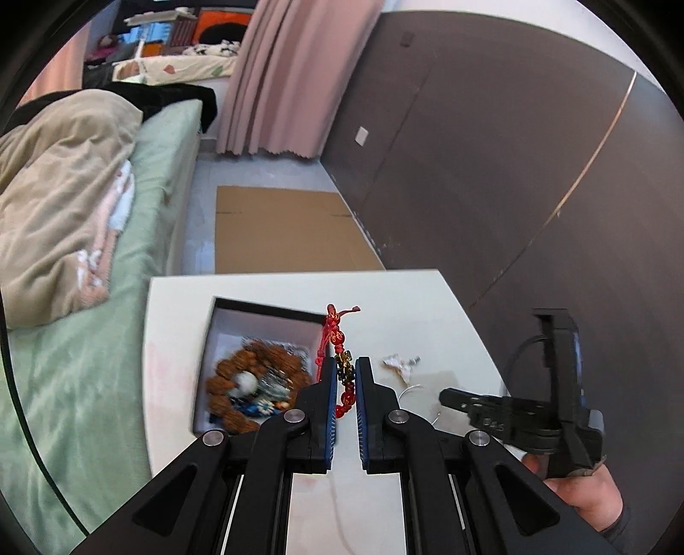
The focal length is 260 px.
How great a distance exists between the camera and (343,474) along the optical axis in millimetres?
201

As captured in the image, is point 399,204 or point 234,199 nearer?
point 399,204

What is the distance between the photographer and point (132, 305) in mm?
229

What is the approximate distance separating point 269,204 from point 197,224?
0.36m

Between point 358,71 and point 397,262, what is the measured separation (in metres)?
1.22

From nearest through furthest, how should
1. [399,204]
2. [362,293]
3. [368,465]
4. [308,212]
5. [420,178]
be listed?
[368,465]
[362,293]
[420,178]
[399,204]
[308,212]

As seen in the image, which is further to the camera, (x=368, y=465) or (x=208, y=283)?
(x=208, y=283)

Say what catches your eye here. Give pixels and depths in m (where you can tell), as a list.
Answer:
- green sheet [86,341]
- brown bead bracelet [256,371]
- open black box [265,309]: 0.224 m
- dark wall [513,170]: 0.567 m
- red beaded cord bracelet [336,337]

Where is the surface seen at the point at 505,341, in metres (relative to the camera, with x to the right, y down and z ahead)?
(0.465, 0.128, 0.650)

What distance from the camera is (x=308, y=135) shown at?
1393 millimetres

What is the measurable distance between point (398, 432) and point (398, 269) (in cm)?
102.4

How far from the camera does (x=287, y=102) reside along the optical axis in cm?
116.6

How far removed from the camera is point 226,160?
4.304 ft

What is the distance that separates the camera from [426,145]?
84.2cm

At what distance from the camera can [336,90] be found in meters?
1.19

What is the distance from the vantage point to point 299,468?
0.07m

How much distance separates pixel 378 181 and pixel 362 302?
0.95 metres

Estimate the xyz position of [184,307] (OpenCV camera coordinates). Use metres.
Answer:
(-0.172, 0.011, 0.247)
